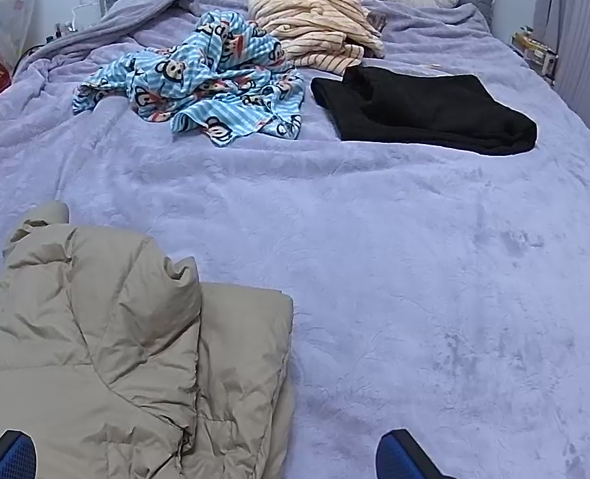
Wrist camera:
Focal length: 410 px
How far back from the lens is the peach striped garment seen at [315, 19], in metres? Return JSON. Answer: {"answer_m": 0.994}
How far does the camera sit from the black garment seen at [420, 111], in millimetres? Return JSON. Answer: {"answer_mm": 780}
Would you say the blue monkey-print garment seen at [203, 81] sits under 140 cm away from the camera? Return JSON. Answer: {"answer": true}
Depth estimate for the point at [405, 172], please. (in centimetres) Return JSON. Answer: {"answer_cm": 67.6}
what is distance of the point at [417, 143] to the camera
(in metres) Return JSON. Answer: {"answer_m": 0.753}
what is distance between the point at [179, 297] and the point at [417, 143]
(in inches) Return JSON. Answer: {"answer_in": 23.4}
